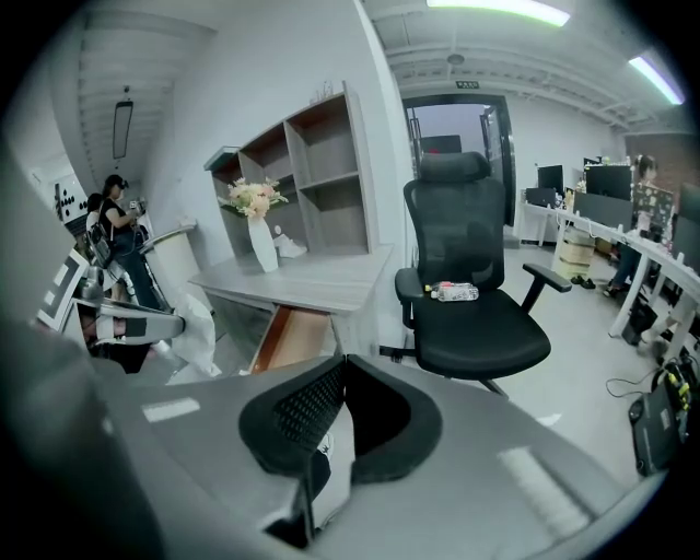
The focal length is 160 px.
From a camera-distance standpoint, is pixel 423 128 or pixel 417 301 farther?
pixel 423 128

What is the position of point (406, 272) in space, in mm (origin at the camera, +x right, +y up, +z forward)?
(217, 9, 605)

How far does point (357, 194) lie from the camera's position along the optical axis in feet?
2.04

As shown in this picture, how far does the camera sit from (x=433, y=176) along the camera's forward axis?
2.292ft

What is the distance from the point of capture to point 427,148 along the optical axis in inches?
102.69

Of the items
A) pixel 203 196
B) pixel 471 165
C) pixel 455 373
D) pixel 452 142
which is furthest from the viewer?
pixel 452 142

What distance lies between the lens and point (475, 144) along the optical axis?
2.20 metres

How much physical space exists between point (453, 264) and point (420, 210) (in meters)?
0.31

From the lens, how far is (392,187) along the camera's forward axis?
1.849 ft

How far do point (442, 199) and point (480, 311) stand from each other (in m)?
0.55

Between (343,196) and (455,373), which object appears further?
(343,196)

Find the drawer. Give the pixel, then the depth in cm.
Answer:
[291,338], 45.9 cm

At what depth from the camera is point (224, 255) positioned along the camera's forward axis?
1197 millimetres

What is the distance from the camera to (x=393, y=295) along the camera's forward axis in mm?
768

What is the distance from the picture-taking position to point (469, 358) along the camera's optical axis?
0.41m

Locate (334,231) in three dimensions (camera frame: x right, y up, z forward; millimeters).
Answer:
(-64, 197, 725)

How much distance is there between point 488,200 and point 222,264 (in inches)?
59.06

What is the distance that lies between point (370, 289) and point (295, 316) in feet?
0.91
